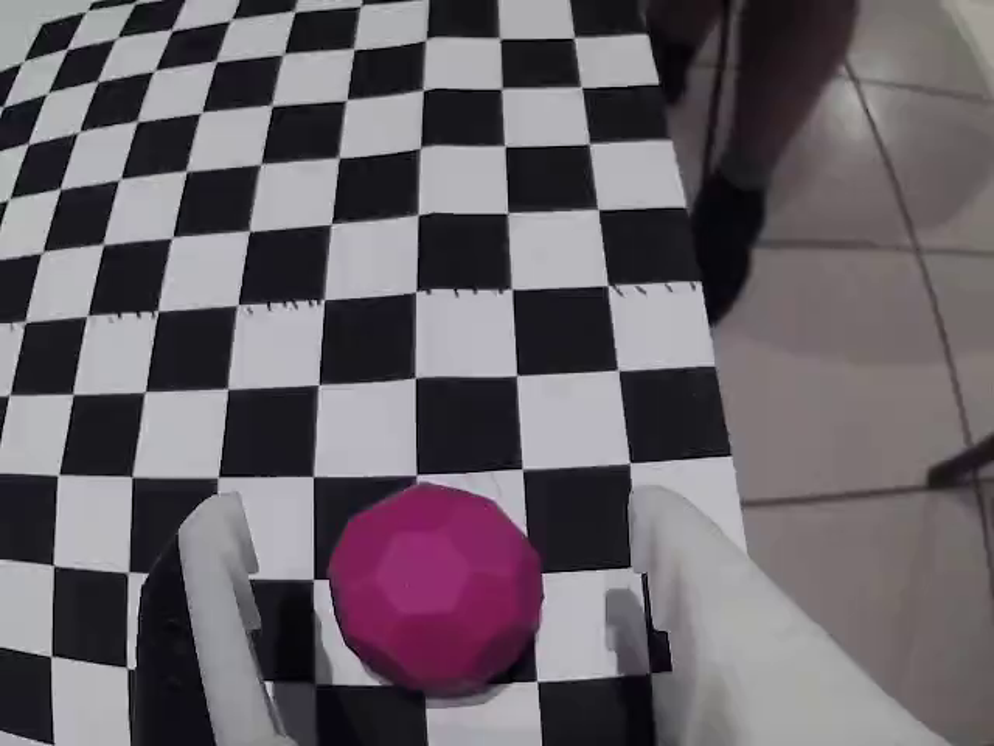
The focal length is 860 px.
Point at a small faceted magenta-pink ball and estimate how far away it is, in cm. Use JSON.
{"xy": [432, 571], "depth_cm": 11.7}
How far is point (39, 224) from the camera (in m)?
0.180
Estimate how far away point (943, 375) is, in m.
0.875
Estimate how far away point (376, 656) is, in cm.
11.9
